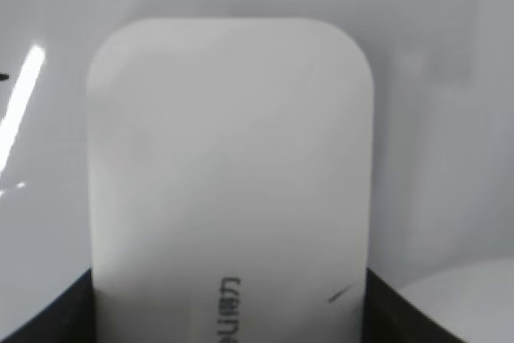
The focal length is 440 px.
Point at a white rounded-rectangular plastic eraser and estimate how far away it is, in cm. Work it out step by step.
Pixel: (230, 142)
Opposite edges: (92, 223), (367, 223)
Apparent span = 367 - 92 = 275 px
Physical span ≈ 6.0 cm
Distance = focal length · physical span / apparent span = 440 · 6.0 / 275 = 9.6 cm
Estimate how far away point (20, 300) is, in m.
0.149
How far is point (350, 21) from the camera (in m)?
0.115
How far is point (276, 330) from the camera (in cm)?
9.8
